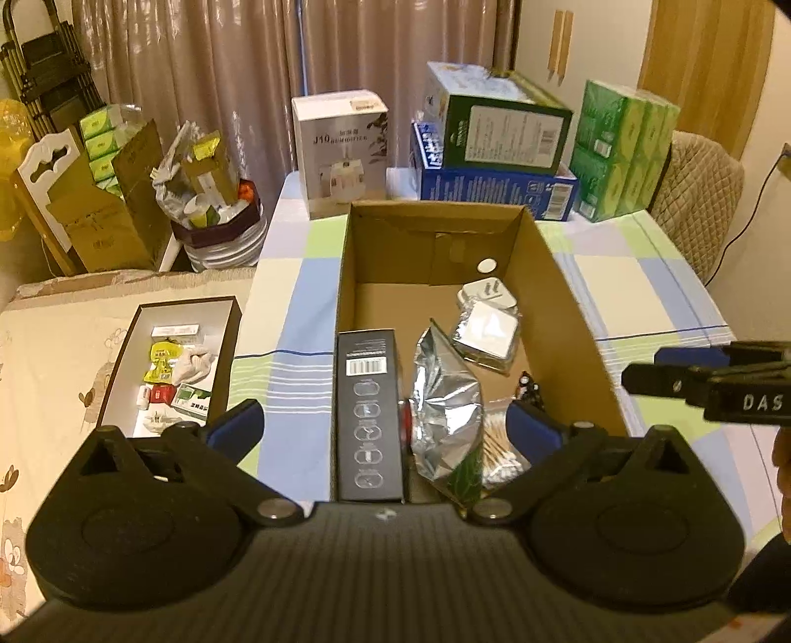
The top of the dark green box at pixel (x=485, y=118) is 0.219 metres above the tabletop.
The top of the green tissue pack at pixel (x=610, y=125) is 0.260 metres above the tabletop.
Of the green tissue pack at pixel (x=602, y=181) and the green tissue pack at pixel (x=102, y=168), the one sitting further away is the green tissue pack at pixel (x=102, y=168).
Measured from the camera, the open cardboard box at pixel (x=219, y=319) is 0.719 metres away.
